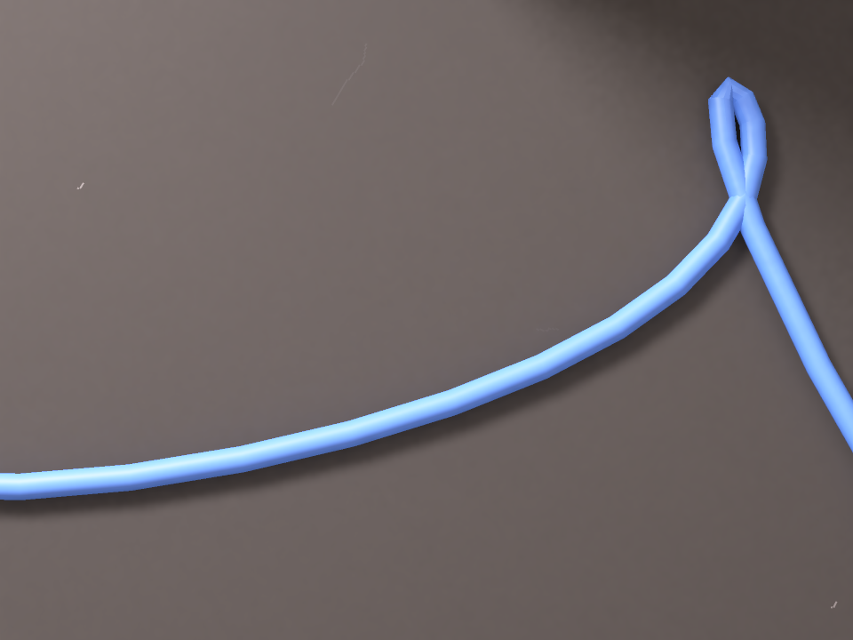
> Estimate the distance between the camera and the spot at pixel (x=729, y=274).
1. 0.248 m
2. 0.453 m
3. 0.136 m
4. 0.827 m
2.
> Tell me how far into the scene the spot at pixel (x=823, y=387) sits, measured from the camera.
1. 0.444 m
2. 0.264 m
1.
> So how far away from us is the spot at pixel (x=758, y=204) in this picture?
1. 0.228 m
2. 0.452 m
2.
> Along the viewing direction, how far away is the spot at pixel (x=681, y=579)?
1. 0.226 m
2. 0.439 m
2.
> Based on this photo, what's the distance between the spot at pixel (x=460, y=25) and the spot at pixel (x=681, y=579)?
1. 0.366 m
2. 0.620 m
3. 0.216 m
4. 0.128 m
4.
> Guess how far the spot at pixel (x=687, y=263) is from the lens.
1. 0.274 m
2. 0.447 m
2.
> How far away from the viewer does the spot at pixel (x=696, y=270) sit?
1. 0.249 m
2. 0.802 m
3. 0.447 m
3.
